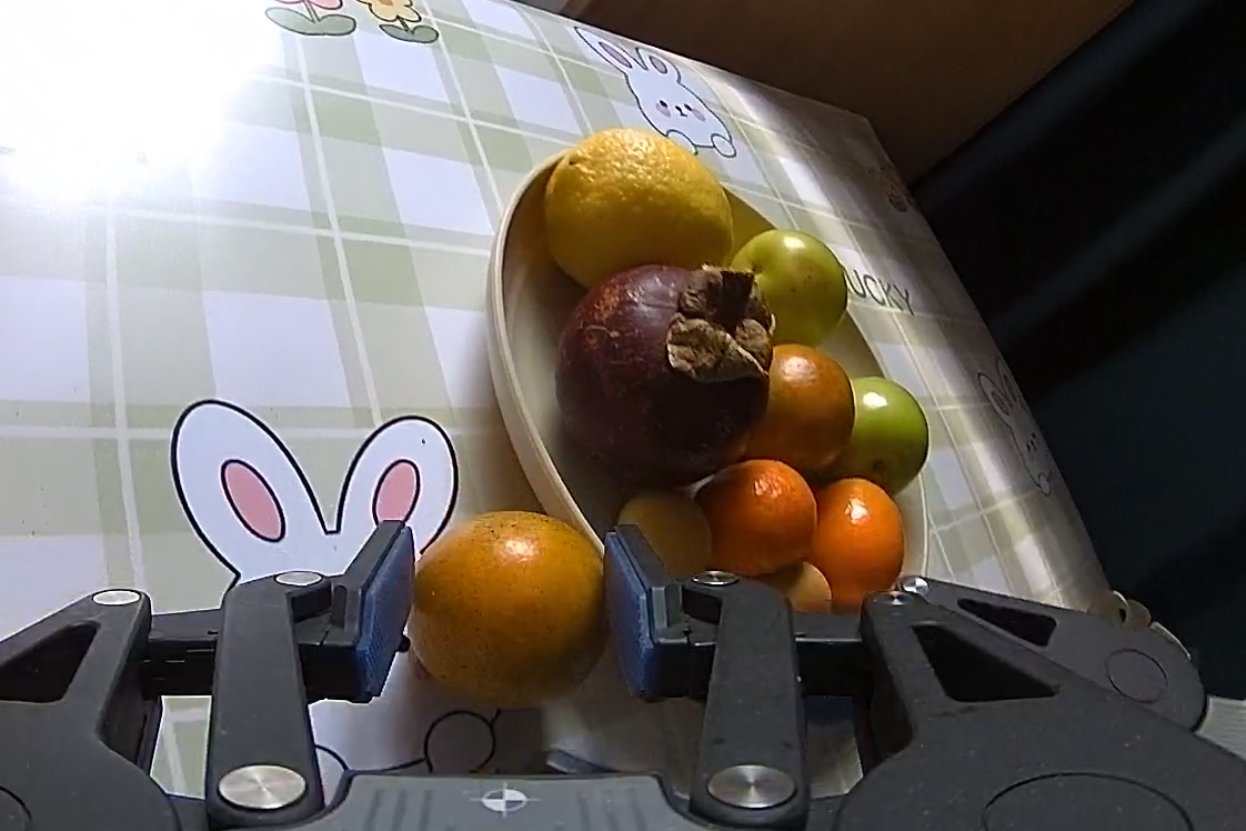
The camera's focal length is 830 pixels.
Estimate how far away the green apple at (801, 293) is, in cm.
30.4
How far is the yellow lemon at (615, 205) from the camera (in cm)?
25.4
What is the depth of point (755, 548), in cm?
21.4
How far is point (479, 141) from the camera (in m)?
0.29
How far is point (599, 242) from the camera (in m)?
0.24
